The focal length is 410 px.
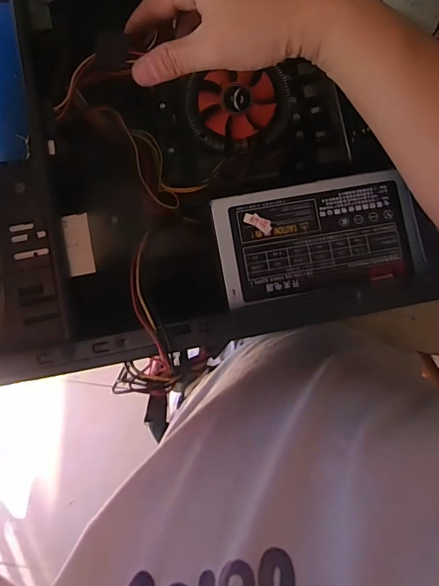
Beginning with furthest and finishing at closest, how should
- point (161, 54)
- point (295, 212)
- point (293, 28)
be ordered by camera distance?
point (295, 212) → point (161, 54) → point (293, 28)

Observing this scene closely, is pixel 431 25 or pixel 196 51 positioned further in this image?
pixel 431 25

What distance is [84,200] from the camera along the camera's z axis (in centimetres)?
28.2

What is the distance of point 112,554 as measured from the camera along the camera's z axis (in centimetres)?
27.3

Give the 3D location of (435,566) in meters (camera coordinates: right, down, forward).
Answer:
(0.091, 0.105, 0.225)

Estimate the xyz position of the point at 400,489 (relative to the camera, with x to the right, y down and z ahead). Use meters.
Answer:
(0.093, 0.091, 0.261)

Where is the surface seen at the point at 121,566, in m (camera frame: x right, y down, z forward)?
(-0.054, 0.132, 0.267)

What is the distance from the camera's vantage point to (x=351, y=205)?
27.9cm

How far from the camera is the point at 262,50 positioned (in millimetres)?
207

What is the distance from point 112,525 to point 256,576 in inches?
3.52

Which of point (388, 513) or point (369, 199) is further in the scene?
point (369, 199)

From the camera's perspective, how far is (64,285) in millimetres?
274

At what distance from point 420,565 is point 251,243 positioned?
0.552 feet

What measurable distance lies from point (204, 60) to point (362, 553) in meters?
0.261

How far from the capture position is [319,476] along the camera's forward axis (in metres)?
0.279

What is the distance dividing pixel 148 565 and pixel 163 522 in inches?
0.88

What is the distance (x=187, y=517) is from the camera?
0.283 meters

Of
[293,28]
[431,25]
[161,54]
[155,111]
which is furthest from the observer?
[431,25]

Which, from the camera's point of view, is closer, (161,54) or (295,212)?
(161,54)

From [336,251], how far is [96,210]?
17.4 centimetres

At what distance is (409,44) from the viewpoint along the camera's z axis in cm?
19.8

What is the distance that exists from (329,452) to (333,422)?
28mm

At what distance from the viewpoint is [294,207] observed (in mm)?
276
